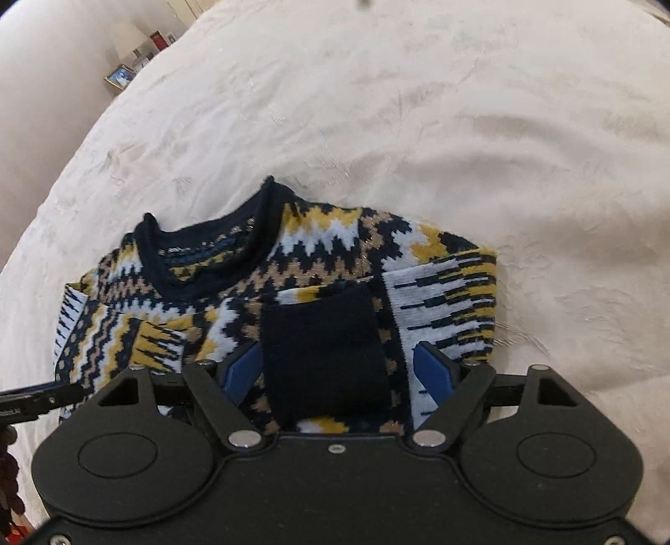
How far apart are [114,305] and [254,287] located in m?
0.18

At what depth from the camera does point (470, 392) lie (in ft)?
0.25

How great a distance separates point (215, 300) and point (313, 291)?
83 millimetres

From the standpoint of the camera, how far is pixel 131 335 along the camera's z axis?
0.715 ft

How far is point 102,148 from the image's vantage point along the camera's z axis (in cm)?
52.9

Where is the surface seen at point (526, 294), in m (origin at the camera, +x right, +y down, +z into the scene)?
(0.092, 0.005, 0.137)

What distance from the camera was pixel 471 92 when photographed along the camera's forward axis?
215mm

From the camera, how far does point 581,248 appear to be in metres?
0.13

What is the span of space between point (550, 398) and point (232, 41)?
821 mm

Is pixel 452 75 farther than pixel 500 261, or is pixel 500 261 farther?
pixel 452 75

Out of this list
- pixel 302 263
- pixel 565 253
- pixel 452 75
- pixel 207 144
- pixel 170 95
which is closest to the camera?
pixel 565 253

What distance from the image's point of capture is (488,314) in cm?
13.8

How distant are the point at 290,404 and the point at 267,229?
11.7 cm

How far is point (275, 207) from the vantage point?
0.21 meters

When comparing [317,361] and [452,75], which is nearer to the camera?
[317,361]

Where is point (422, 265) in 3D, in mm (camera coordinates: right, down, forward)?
(43, -10, 161)

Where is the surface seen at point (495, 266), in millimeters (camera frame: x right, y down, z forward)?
(78, -10, 146)

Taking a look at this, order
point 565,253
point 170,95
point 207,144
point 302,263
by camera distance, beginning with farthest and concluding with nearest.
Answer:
point 170,95 → point 207,144 → point 302,263 → point 565,253

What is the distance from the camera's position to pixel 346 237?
0.19 metres

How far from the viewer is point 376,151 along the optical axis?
0.705 feet

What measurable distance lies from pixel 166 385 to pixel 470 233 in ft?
0.52

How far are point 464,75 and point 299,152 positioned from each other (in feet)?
0.56

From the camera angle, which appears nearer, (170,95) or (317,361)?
(317,361)
